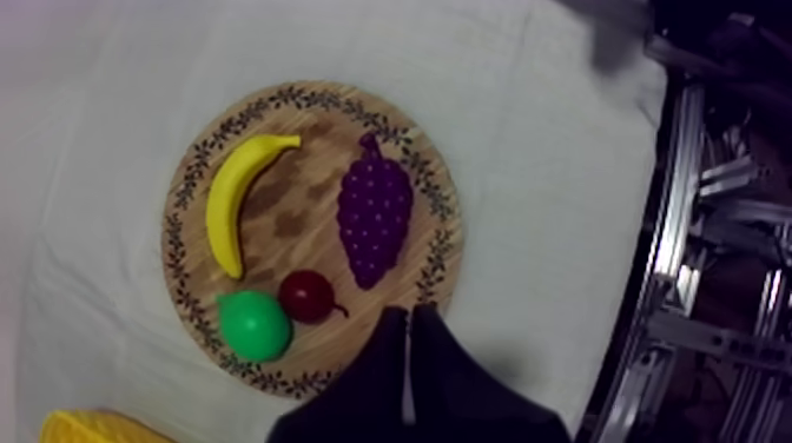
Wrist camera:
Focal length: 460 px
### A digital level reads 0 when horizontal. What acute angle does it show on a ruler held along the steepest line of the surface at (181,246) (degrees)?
4 deg

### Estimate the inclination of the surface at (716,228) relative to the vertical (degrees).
85 deg

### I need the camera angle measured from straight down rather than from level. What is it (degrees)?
9 deg

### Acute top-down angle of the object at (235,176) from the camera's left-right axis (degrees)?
67 deg

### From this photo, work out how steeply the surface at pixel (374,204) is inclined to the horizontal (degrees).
7 deg

